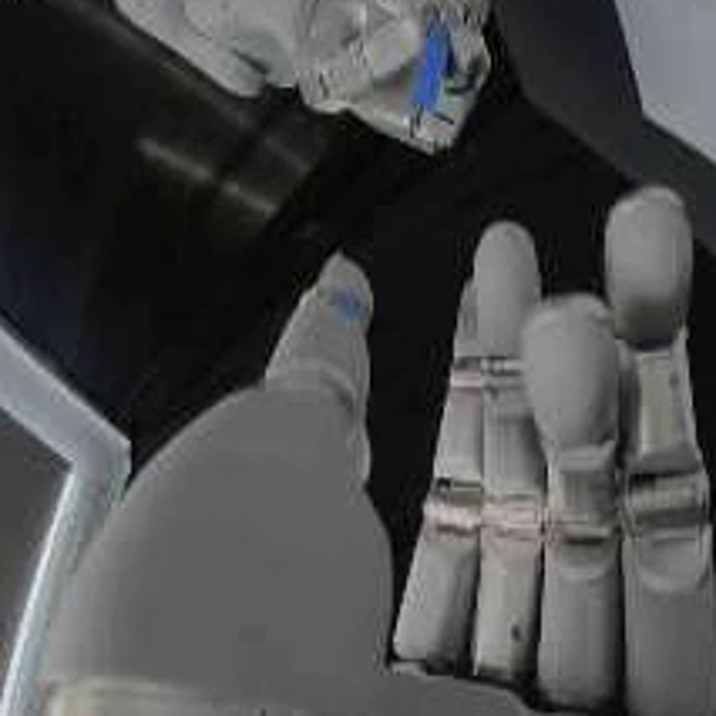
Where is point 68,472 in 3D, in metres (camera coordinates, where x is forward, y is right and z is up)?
(1.429, -1.056, -0.312)

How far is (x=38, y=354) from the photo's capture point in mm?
1453

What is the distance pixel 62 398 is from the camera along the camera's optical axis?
1.478 m

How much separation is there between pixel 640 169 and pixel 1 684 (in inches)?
69.46

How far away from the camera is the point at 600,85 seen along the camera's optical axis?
422mm

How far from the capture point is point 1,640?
1.023m

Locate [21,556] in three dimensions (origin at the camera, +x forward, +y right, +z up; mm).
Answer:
(1189, -1116, -495)

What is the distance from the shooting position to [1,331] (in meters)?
1.341

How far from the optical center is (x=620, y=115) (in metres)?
0.411

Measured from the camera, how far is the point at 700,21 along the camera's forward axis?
0.195 m

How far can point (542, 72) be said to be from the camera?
1.894 feet

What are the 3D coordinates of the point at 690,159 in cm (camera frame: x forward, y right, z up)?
(31.1, 28.2, 14.3)

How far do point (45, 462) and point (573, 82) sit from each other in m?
1.724

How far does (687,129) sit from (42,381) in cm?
182.9

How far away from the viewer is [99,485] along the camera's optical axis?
1503 mm
